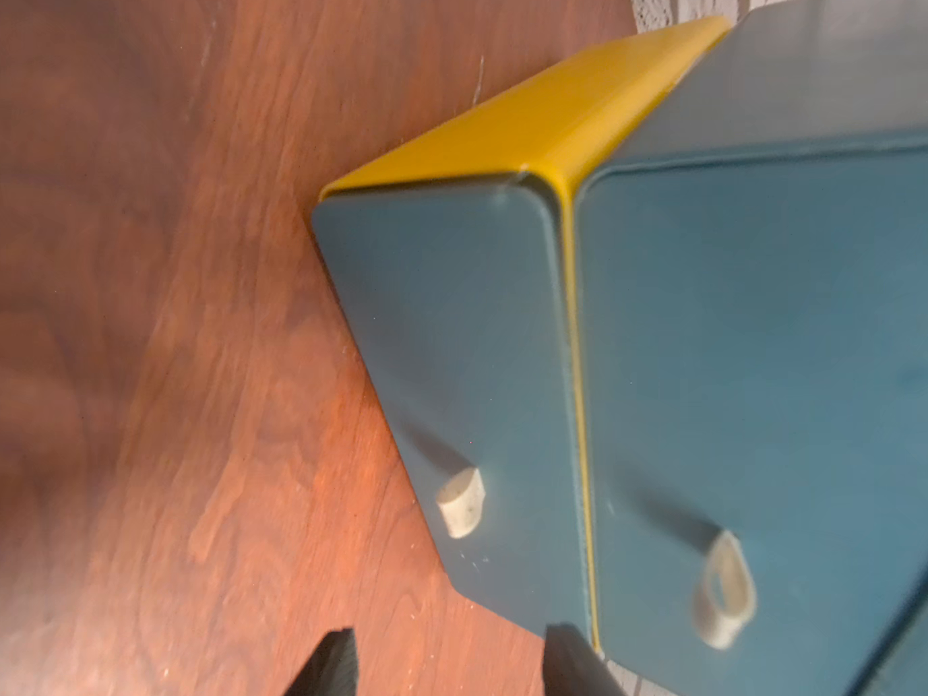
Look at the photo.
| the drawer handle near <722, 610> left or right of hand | right |
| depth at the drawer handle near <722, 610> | 3.9in |
